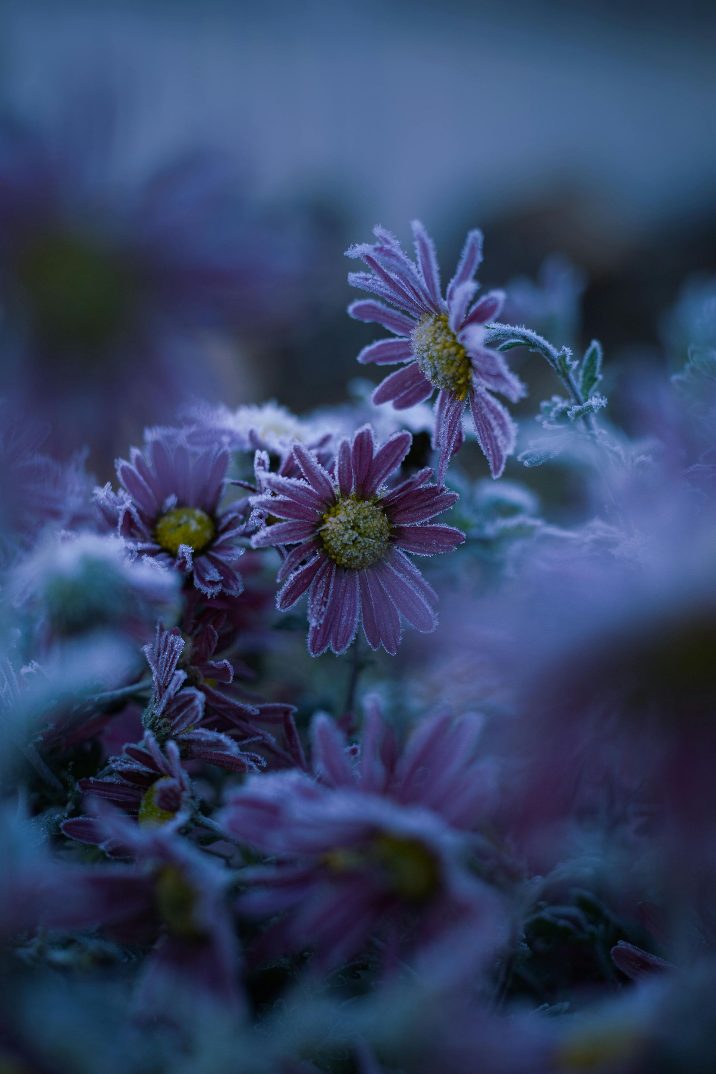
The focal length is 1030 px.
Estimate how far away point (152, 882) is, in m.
0.180
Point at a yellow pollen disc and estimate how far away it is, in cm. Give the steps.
Location: (392, 864)
Endpoints: (329, 851), (439, 875)
Size in the image = √((439 - 329)² + (875 - 851)²) = 113 px
Real size ≈ 1.9 cm
Depth = focal length · real size / size in the image = 1030 · 1.9 / 113 = 17.3 cm
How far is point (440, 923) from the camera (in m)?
0.173
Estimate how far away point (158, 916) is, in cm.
18.2
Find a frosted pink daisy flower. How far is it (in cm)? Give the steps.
Location: (370, 842)
Endpoints: (239, 902), (493, 791)
Size in the image = √((493 - 239)² + (902 - 791)²) = 277 px
Real size ≈ 4.7 cm
Depth = focal length · real size / size in the image = 1030 · 4.7 / 277 = 17.5 cm
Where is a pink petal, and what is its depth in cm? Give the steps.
Location: (493, 429)
Endpoints: (481, 390), (500, 475)
Size in the image = √((500 - 481)² + (475 - 390)²) = 87 px
Real size ≈ 2.0 cm
Depth = focal length · real size / size in the image = 1030 · 2.0 / 87 = 23.7 cm
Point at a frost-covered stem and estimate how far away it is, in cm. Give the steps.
Location: (546, 352)
Endpoints: (493, 321), (596, 425)
Size in the image = √((596 - 493)² + (425 - 321)²) = 146 px
Real size ≈ 3.3 cm
Depth = focal length · real size / size in the image = 1030 · 3.3 / 146 = 23.3 cm
